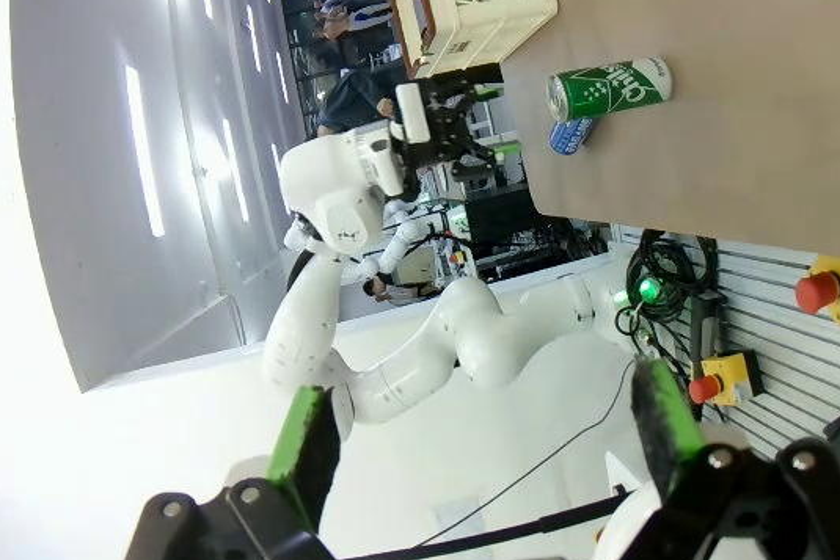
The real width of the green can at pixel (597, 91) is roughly 52mm.
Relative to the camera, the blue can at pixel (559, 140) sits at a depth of 864mm.
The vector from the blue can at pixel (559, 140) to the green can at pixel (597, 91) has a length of 287mm.
